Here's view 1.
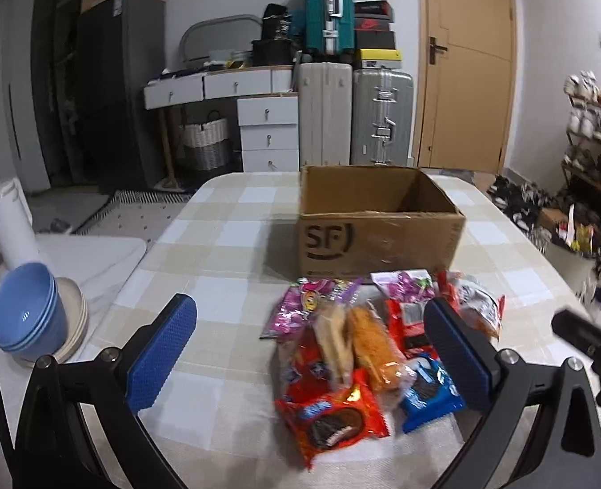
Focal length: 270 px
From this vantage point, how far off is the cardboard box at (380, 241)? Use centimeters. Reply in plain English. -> Roughly 28.5 cm from the viewpoint.
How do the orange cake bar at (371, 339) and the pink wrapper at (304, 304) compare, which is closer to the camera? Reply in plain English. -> It's the orange cake bar.
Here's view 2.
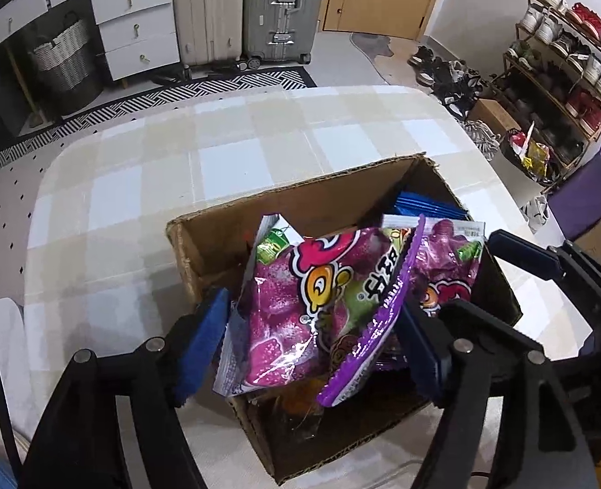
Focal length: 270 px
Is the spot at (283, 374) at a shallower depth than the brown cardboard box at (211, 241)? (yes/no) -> yes
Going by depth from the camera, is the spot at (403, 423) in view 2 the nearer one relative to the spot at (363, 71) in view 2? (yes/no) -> yes
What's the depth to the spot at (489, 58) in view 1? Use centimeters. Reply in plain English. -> I'd say 137.2 cm.
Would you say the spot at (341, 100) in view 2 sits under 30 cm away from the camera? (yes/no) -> no
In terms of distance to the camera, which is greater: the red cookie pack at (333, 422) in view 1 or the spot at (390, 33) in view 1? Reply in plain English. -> It's the spot at (390, 33) in view 1.
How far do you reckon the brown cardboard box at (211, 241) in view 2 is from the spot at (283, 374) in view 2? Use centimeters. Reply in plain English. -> Roughly 11.7 cm.
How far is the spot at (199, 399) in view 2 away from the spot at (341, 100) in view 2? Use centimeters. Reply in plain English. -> roughly 45.0 cm
